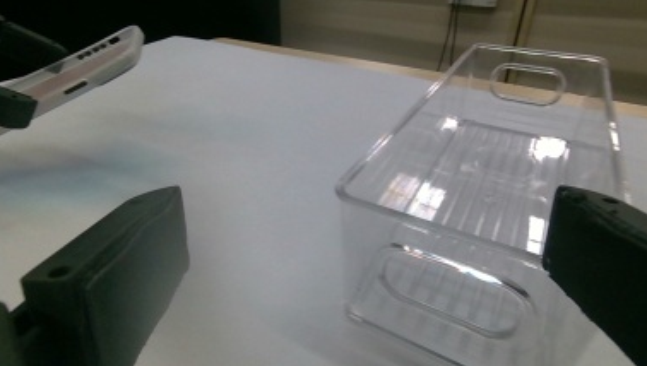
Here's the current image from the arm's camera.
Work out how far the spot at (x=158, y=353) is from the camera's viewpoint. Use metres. 0.172
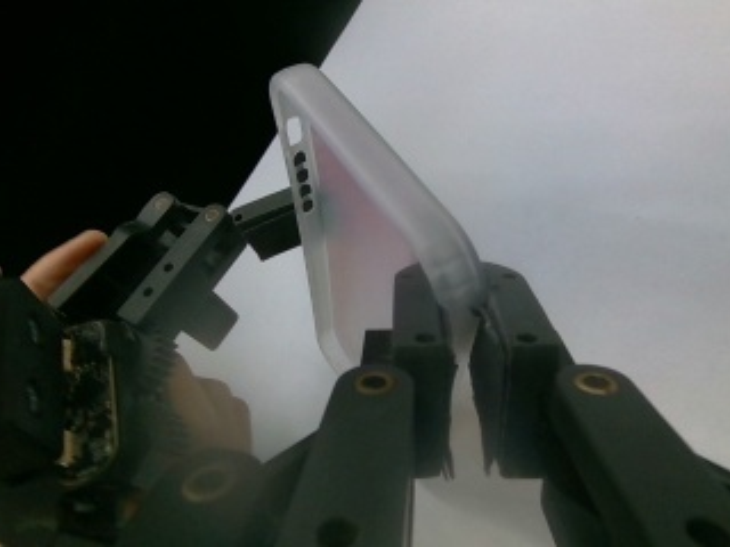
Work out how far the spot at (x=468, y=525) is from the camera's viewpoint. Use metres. 0.193
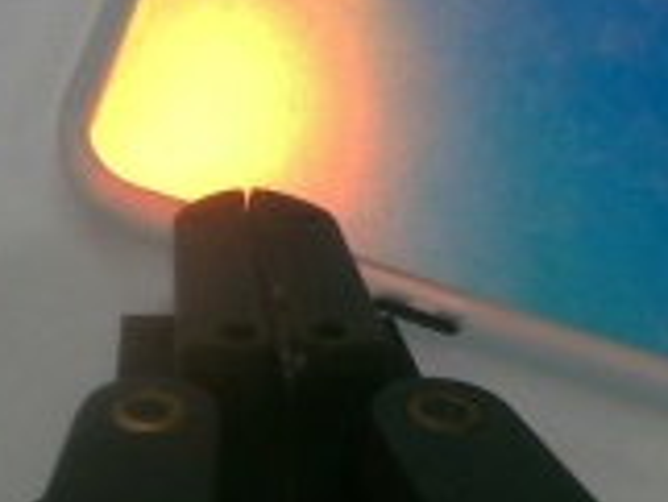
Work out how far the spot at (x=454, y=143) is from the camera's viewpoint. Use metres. 0.130
